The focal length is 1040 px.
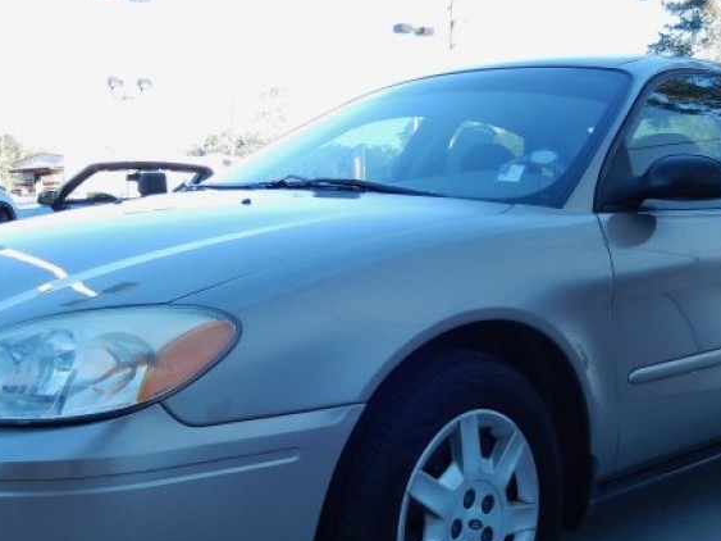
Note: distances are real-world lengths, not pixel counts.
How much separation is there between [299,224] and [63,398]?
0.70 metres

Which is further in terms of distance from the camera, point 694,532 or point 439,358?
point 694,532

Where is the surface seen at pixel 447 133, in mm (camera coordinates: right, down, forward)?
(256, -401, 3056)

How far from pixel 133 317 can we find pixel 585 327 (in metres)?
1.10

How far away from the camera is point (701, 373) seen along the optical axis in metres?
2.81

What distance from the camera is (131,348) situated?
181 centimetres

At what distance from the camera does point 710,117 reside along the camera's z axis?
3245 mm

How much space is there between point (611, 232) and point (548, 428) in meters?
0.54

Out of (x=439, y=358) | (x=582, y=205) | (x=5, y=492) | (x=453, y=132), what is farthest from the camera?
(x=453, y=132)

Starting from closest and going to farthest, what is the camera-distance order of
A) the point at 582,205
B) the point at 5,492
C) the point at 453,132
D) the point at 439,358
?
the point at 5,492, the point at 439,358, the point at 582,205, the point at 453,132

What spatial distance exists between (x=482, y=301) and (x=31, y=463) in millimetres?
975

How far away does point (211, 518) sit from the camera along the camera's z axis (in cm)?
181

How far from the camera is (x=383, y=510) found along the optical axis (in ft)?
6.51

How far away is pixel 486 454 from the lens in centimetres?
227

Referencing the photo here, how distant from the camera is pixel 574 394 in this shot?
248 centimetres

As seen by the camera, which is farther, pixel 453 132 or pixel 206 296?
pixel 453 132

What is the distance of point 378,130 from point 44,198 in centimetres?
395

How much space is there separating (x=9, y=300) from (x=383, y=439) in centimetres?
76

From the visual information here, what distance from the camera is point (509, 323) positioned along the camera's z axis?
231 centimetres

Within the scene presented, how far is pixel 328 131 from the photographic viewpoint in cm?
342

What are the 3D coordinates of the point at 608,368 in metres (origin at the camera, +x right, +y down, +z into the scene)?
(0.60, 0.23, 2.51)

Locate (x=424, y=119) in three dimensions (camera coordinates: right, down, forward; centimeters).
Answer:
(20, -46, 318)

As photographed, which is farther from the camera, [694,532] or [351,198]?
[694,532]
